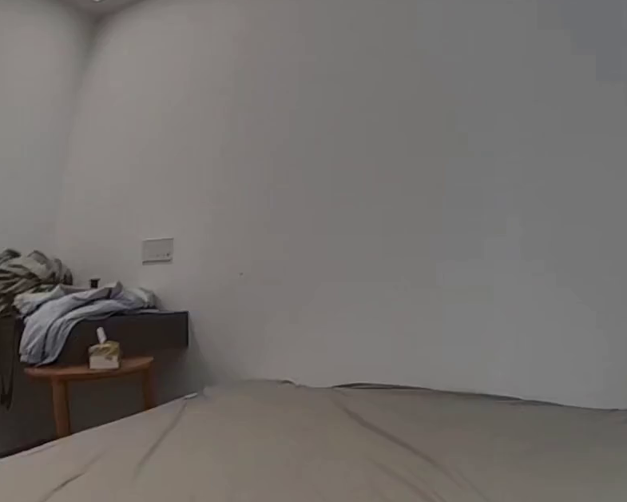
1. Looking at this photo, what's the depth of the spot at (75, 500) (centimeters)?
63.4
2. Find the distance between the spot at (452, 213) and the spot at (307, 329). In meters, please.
0.643
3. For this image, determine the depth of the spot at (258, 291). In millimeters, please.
1714
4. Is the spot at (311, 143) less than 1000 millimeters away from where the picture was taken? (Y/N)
N
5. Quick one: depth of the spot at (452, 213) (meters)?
1.447
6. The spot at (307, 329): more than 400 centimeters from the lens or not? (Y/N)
N
